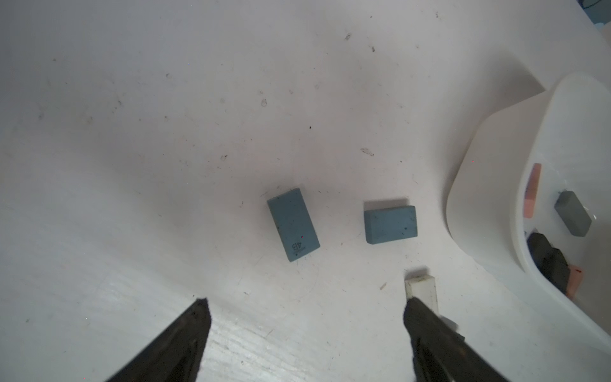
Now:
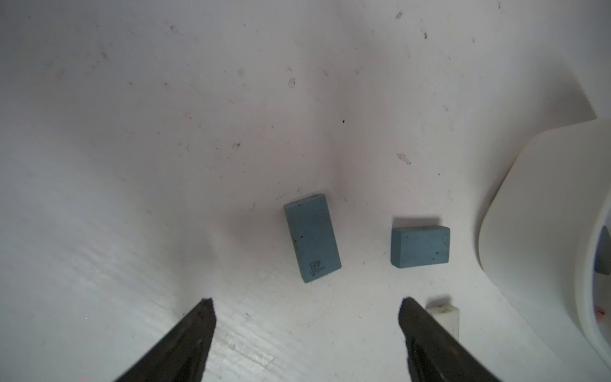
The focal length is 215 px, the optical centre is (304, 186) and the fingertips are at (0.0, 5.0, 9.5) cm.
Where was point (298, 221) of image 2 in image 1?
[279, 212]
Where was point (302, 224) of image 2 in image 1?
[282, 214]
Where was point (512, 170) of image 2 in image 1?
[469, 150]
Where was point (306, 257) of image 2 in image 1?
[289, 240]
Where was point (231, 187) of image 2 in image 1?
[222, 190]
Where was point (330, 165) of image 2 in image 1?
[303, 164]
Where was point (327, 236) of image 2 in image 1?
[304, 222]
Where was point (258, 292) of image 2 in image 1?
[252, 274]
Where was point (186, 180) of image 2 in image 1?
[186, 188]
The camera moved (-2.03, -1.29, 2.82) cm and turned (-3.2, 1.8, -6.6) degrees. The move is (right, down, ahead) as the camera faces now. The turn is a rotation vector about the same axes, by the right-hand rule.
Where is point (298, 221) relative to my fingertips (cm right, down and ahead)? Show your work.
In image 1: (279, 212)
Lens distortion: small
With the camera's turn undone = (279, 212) rotated by (3.2, -1.8, 6.6) degrees = (270, 197)
Disparity in x = 270 - 298 = -28 px
Pixels from centre = 270 - 304 = -34 px
Depth = (focal length * move right - pixels from centre * move ahead) / disparity = (215 * (-2.03) - (-34) * 2.82) / (-28) = (-436.45 - (-95.88)) / (-28) = -340.57 / (-28) = 12.2 cm
Right of the camera ~ -0.3 cm
Down from the camera ~ 1.8 cm
From the fingertips = (right, down, depth) - fingertips = (-0.3, 1.8, 12.2) - (0.0, 5.0, 9.5) = (-0.3, -3.2, 2.7) cm
Would the fingertips close on that exact spot? no
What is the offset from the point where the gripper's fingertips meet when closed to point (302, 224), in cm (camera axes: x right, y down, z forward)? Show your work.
In image 1: (282, 214)
Lens distortion: small
With the camera's turn undone = (282, 214) rotated by (3.2, -1.8, 6.6) degrees = (273, 199)
Disparity in x = 273 - 302 = -29 px
Pixels from centre = 273 - 304 = -31 px
Depth = (focal length * move right - pixels from centre * move ahead) / disparity = (215 * (-2.03) - (-31) * 2.82) / (-29) = (-436.45 - (-87.42)) / (-29) = -349.03 / (-29) = 12.0 cm
Right of the camera = (x - centre x) * depth / focal length = (302 - 304) * 12.0 / 215 = -0.1 cm
Down from the camera = (y - centre y) * depth / focal length = (224 - 186) * 12.0 / 215 = 2.1 cm
From the fingertips = (right, down, depth) - fingertips = (-0.1, 2.1, 12.0) - (0.0, 5.0, 9.5) = (-0.1, -2.9, 2.5) cm
Would the fingertips close on that exact spot? no
